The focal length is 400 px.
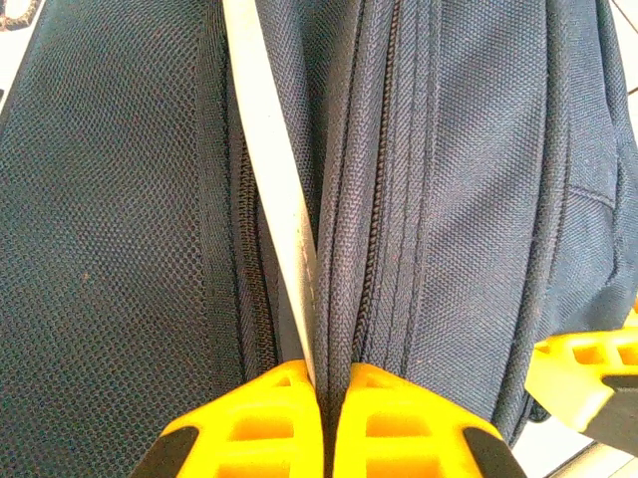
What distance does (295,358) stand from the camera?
0.300 feet

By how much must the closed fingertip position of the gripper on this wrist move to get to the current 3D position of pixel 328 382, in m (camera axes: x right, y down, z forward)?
(0.001, -0.006, -0.016)

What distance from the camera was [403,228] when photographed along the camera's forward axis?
9.0 cm

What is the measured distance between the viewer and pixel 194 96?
0.363 feet

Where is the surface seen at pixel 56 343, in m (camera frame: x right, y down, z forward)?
(-0.072, 0.028, 0.108)

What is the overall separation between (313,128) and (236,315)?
52 mm

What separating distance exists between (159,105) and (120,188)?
2.7cm

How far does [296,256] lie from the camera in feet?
0.276

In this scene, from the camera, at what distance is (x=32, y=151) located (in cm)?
11.9

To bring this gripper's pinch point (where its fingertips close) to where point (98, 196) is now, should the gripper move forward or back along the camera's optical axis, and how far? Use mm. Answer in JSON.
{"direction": "forward", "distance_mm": 20}

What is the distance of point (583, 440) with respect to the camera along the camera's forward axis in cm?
27.6

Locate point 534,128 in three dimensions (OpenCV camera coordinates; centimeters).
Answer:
(5.8, -3.0, 10.4)

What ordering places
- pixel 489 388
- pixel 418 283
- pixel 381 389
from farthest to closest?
pixel 489 388, pixel 418 283, pixel 381 389

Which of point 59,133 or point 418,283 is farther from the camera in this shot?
point 59,133

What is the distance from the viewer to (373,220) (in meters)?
0.085

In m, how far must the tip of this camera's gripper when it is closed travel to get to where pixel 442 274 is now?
0.041

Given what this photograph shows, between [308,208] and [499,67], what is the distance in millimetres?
63

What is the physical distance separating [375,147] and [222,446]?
0.062 m

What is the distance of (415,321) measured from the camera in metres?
0.099

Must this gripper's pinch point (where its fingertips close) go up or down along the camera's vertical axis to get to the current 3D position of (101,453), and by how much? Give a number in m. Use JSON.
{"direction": "down", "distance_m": 0.021}

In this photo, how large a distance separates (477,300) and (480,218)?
23mm

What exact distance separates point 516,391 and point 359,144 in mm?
91

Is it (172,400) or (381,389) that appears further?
(172,400)

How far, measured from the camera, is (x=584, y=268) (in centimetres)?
13.1

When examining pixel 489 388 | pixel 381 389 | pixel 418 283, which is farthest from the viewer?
pixel 489 388

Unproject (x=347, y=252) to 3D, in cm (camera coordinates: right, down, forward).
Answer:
(0.6, 0.2, 8.0)
